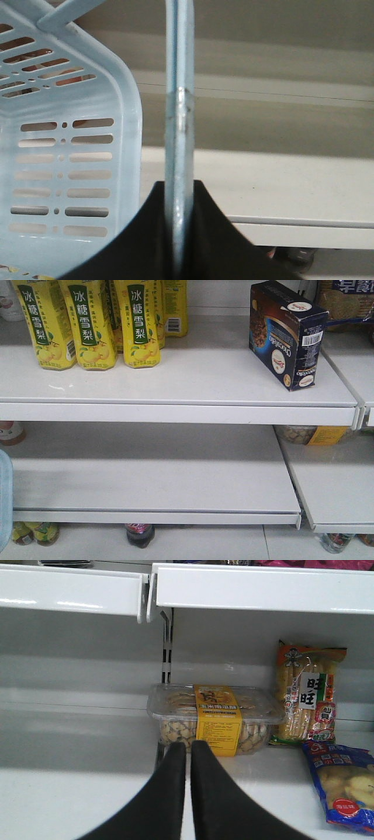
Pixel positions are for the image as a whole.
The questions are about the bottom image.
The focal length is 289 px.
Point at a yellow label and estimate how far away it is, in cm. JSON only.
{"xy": [216, 718], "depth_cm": 47.0}
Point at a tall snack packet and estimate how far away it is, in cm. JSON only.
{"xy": [306, 697], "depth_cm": 55.4}
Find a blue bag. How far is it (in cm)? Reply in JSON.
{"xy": [341, 784], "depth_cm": 41.2}
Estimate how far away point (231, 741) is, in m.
0.49
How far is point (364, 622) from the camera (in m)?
0.57
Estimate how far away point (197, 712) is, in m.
0.48
